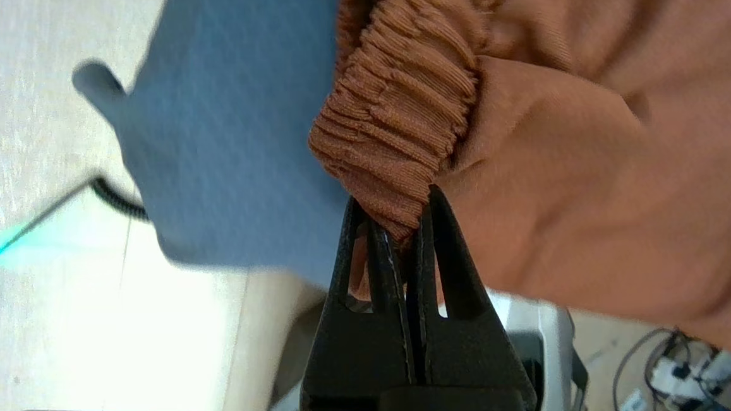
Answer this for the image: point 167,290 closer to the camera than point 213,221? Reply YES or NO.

NO

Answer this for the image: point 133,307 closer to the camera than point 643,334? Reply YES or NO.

YES

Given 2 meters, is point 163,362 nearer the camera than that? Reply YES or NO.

YES

